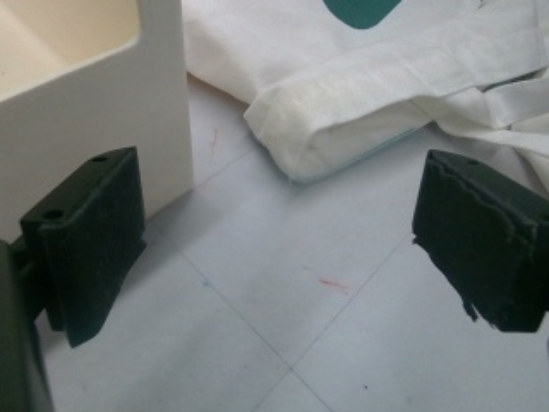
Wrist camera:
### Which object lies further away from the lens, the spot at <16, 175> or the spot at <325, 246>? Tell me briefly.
The spot at <325, 246>, by depth.

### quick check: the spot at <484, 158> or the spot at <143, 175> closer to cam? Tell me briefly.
It's the spot at <143, 175>.

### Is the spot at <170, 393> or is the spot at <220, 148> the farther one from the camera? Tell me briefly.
That would be the spot at <220, 148>.

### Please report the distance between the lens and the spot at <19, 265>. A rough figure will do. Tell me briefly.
About 7 centimeters from the camera.

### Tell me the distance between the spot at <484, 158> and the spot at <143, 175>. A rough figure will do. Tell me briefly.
About 20 centimeters, straight-line.

